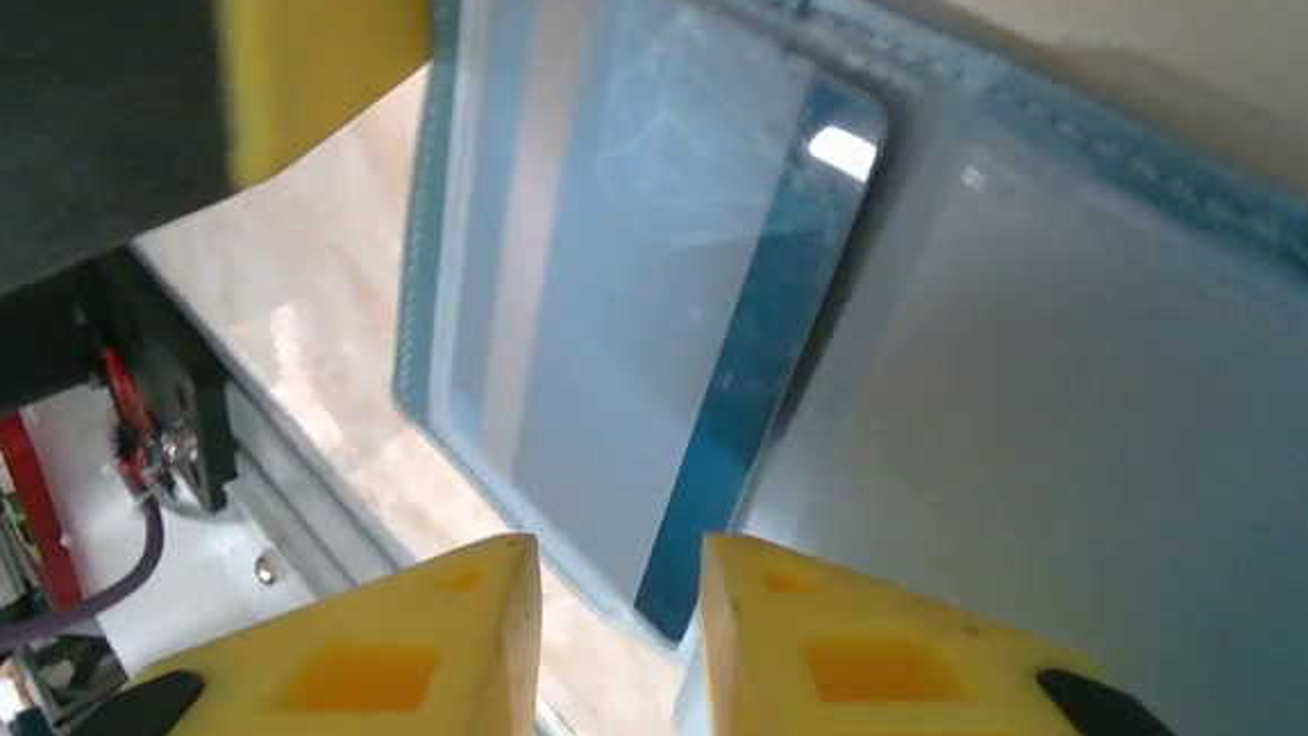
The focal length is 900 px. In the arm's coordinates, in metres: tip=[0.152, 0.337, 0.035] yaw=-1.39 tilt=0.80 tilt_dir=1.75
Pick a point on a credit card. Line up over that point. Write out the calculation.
Credit card: at (616, 300)
Going straight down, the gripper lands at: (750, 479)
Offset right in the image ~ -0.023 m
Offset up in the image ~ 0.015 m
Image right, in the arm's axes = (cos(yaw), sin(yaw)) = (cos(-1.39), sin(-1.39)) = (0.180, -0.984)
Image up, in the arm's axes = (-sin(yaw), cos(yaw)) = (0.984, 0.180)
Move = offset right * image right + offset up * image up = -0.023 * (0.180, -0.984) + 0.015 * (0.984, 0.180) = (0.011, 0.025) m
Target = tip + move = (0.152, 0.337) + (0.011, 0.025) = (0.163, 0.362) m
Distance to move = sqrt(0.011**2 + 0.025**2) = 0.027 m
Lined up already (within 0.02 m)? 0.027 >= 0.02, so no
